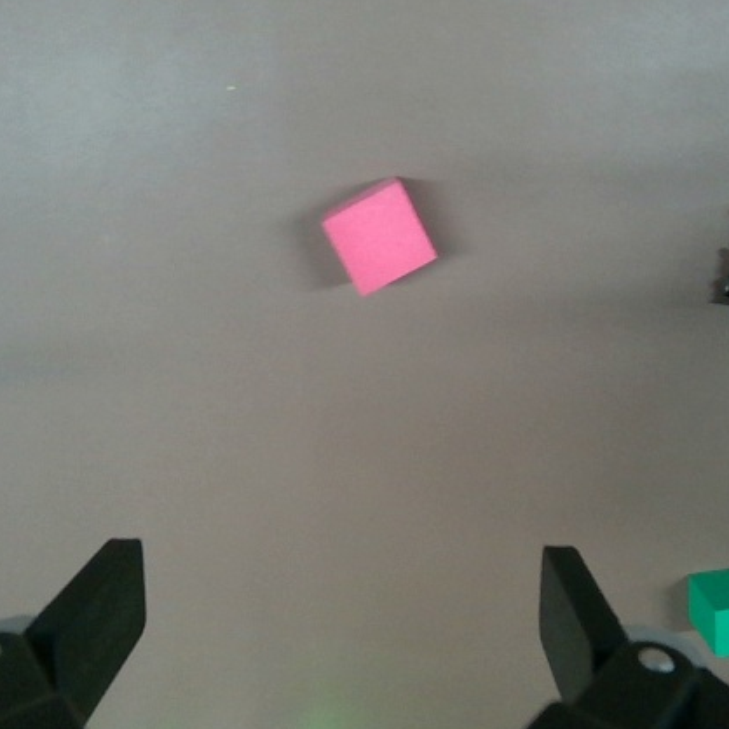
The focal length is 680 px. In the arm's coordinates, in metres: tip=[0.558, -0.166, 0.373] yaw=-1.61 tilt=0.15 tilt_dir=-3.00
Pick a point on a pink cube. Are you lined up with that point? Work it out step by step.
Pink cube: at (381, 236)
Spot straight below the gripper: (358, 291)
Offset right in the picture ≈ 0.017 m
Offset up in the picture ≈ 0.050 m
Picture right, in the arm's axes = (cos(yaw), sin(yaw)) = (cos(-1.61), sin(-1.61)) = (-0.039, -0.999)
Picture up, in the arm's axes = (-sin(yaw), cos(yaw)) = (0.999, -0.039)
Move = offset right × picture right + offset up × picture up = 0.017 × (-0.039, -0.999) + 0.050 × (0.999, -0.039) = (0.049, -0.019) m
Goal = tip + move = (0.558, -0.166) + (0.049, -0.019) = (0.607, -0.185) m
Length of the move = √(0.049² + (-0.019)²) = 0.053 m
Lined up (within 0.02 m)? 0.053 ≥ 0.02, so no
